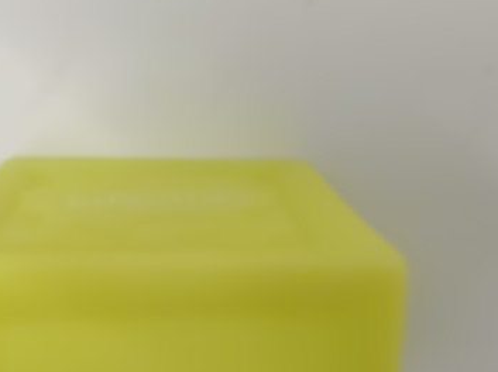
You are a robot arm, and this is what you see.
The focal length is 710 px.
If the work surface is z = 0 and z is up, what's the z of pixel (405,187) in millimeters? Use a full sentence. Measured up from the work surface, pixel (405,187) is at 0mm.
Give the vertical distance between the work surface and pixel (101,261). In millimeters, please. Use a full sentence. Measured up from the work surface, pixel (101,261) is at 52mm.
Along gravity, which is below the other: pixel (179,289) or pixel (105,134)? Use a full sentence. The one that's lower is pixel (105,134).
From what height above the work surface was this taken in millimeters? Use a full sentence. The camera is 127mm above the work surface.
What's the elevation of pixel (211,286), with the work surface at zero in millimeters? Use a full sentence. Pixel (211,286) is 53mm above the work surface.
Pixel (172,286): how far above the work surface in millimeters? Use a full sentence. Relative to the work surface, the height of pixel (172,286) is 53mm.
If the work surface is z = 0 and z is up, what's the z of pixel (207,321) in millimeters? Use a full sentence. Pixel (207,321) is 53mm above the work surface.
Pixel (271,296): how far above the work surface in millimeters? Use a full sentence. Pixel (271,296) is 53mm above the work surface.
